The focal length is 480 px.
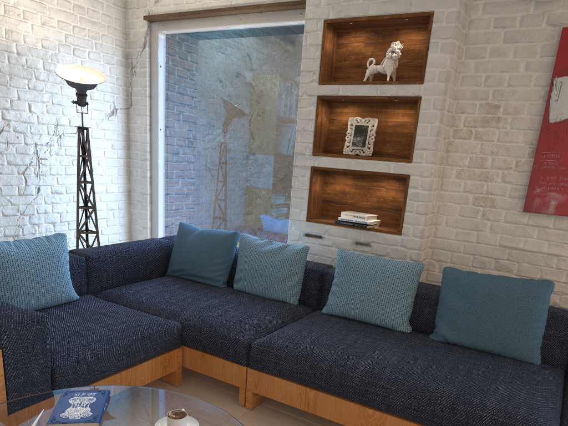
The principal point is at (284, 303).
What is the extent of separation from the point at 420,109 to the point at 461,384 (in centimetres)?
166

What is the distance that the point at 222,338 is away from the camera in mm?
2576

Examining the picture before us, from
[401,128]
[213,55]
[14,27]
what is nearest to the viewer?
[401,128]

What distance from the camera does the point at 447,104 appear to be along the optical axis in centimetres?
280

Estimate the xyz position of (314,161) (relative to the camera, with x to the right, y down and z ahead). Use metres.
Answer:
(0.21, -0.95, 3.24)

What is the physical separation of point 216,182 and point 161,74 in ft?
3.36

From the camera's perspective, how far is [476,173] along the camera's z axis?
9.53ft

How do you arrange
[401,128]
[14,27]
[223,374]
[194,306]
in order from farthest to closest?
[14,27] → [401,128] → [194,306] → [223,374]

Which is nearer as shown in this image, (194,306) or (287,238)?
(194,306)

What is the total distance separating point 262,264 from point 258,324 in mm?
574

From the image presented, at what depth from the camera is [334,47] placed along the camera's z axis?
124 inches

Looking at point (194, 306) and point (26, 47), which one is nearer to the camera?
point (194, 306)

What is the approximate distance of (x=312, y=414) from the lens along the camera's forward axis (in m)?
2.60

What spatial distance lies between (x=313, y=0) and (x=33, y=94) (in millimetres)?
2097

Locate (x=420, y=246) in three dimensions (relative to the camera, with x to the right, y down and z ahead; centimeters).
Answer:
(85, -35, 299)

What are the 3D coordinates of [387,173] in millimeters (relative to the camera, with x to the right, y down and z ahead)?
(643, -804, 3007)

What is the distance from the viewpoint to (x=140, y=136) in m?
4.22

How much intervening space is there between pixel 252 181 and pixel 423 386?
7.72 feet

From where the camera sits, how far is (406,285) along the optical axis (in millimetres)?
2685

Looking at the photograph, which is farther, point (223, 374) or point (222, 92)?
point (222, 92)

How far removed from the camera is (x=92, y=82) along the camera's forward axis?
3.44m

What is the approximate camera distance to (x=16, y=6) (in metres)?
3.29

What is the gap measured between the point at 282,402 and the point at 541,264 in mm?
1712
